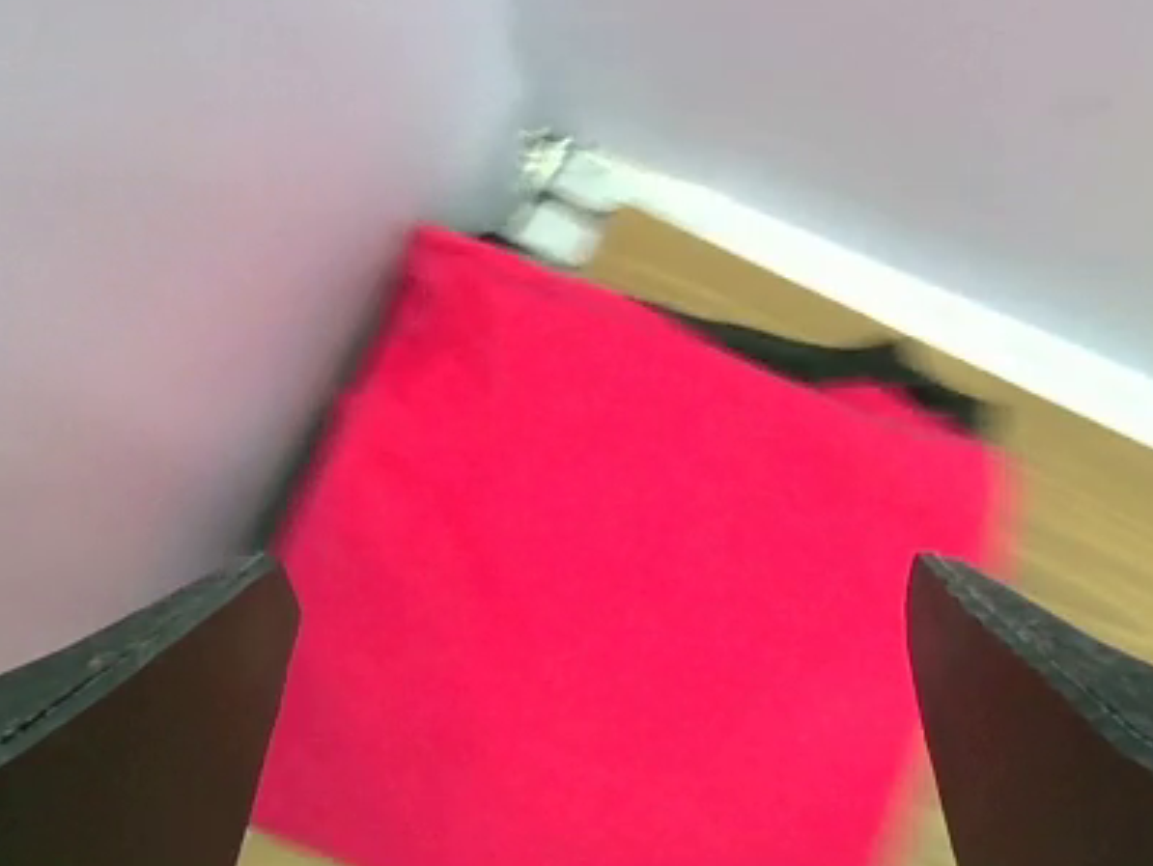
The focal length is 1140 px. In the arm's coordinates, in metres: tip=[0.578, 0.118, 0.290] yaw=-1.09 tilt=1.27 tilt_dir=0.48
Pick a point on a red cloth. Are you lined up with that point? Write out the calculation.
Red cloth: at (598, 708)
Where the gripper would land if lowered straight down: (633, 780)
Gap right in the image ≈ -0.012 m
Gap up in the image ≈ 0.024 m
Image right, in the arm's axes = (cos(yaw), sin(yaw)) = (cos(-1.09), sin(-1.09)) = (0.462, -0.887)
Image up, in the arm's axes = (-sin(yaw), cos(yaw)) = (0.887, 0.462)
Move = gap right × image right + gap up × image up = -0.012 × (0.462, -0.887) + 0.024 × (0.887, 0.462) = (0.016, 0.022) m
New position = tip + move = (0.578, 0.118) + (0.016, 0.022) = (0.594, 0.140) m
Distance to move = √(0.016² + 0.022²) = 0.027 m
Lined up (within 0.02 m)? 0.027 ≥ 0.02, so no
